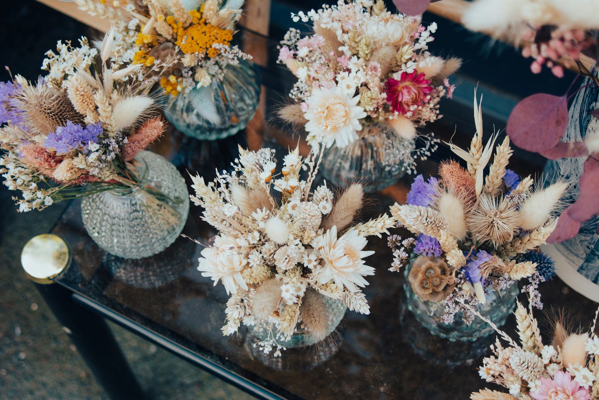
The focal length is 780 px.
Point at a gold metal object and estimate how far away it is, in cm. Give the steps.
Position in the image: (45, 258)
Endpoints: (28, 277), (60, 238)
Apparent size = √((60 − 28)² + (277 − 238)²) = 50 px
Real size ≈ 5.1 cm
Distance from the camera = focal length × real size ÷ apparent size = 780 × 5.1 ÷ 50 = 79.6 cm
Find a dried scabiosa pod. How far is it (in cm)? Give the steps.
Position in the image: (431, 278)
Endpoints: (415, 259), (447, 296)
Apparent size = √((447 − 415)² + (296 − 259)²) = 49 px
Real size ≈ 4.0 cm
Distance from the camera = focal length × real size ÷ apparent size = 780 × 4.0 ÷ 49 = 63.7 cm
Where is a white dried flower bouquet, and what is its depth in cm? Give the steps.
Position in the image: (284, 245)
Endpoints: (240, 149), (325, 336)
Apparent size = √((325 − 240)² + (336 − 149)²) = 205 px
Real size ≈ 16.8 cm
Distance from the camera = focal length × real size ÷ apparent size = 780 × 16.8 ÷ 205 = 63.9 cm
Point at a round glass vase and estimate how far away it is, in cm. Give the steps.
Position in the image: (459, 327)
Endpoints: (407, 307), (509, 315)
Apparent size = √((509 − 407)² + (315 − 307)²) = 102 px
Real size ≈ 9.5 cm
Distance from the camera = focal length × real size ÷ apparent size = 780 × 9.5 ÷ 102 = 72.6 cm
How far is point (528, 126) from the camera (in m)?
0.573
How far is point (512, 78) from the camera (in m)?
0.989
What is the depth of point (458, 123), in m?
0.882
